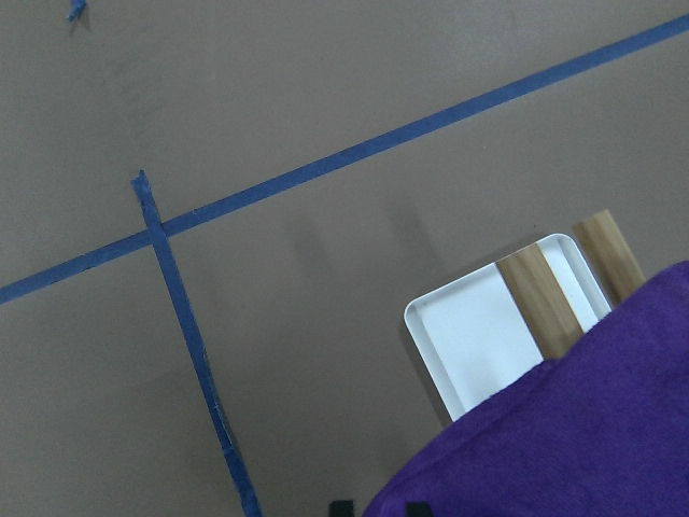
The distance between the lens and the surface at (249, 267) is 30.6cm.
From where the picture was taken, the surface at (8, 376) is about 30.7cm away.
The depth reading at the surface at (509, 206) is 30.1cm.
